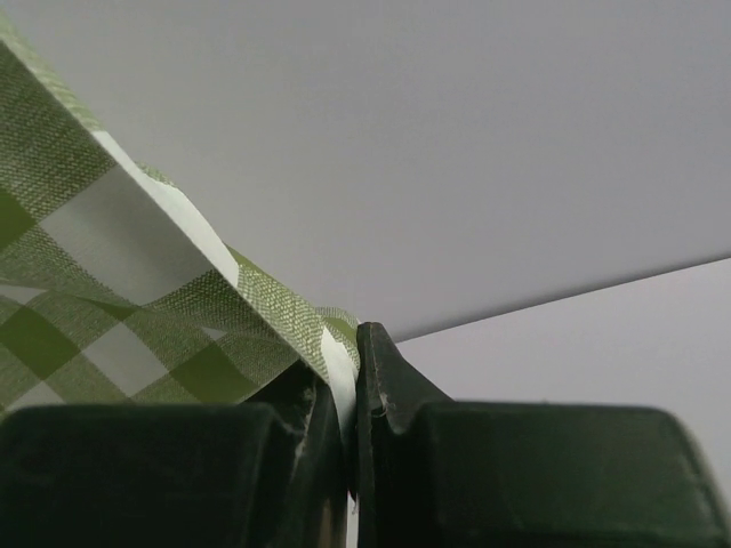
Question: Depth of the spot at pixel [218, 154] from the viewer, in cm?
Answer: 45.9 cm

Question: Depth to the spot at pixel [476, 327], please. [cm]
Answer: 61.3 cm

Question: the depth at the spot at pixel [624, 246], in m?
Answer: 0.497 m

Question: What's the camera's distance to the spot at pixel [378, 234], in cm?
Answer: 51.9 cm

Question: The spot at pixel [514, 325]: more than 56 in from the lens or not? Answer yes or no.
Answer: no

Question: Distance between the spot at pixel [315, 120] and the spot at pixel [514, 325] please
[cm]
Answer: 36.2 cm

